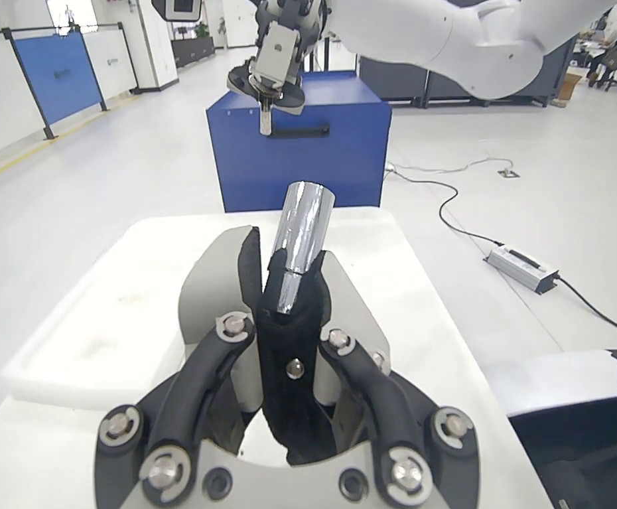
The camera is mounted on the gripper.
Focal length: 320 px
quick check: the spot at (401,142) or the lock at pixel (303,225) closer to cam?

The lock at pixel (303,225) is closer.

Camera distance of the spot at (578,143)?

2.98 metres, roughly.

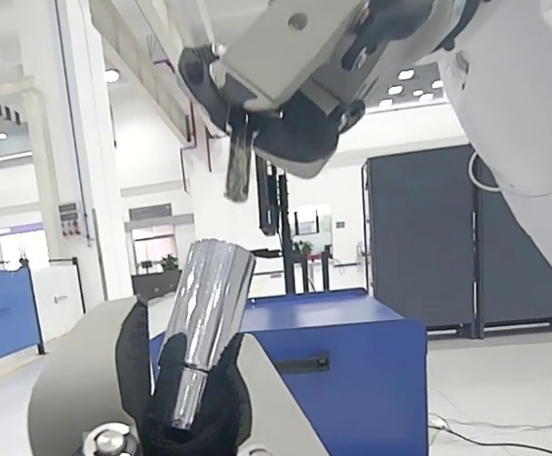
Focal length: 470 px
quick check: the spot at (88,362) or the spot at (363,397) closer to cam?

The spot at (88,362) is closer.

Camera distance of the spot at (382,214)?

4.36 metres, roughly.

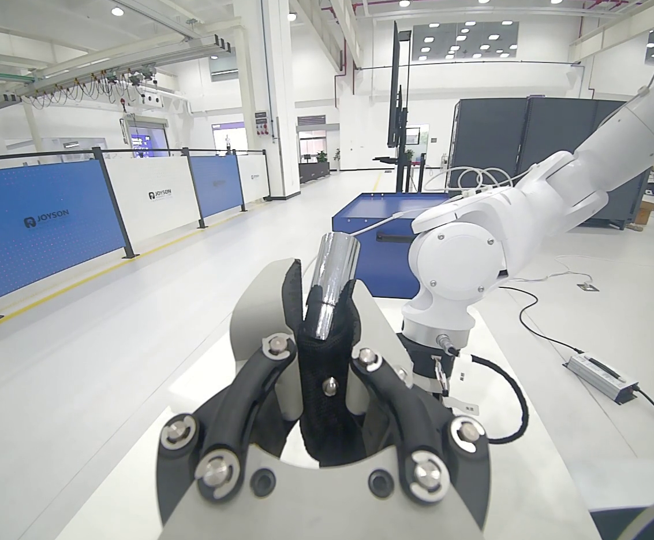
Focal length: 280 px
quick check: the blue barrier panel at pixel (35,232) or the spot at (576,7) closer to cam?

The blue barrier panel at pixel (35,232) is closer.

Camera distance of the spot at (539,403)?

1.12 metres, roughly.

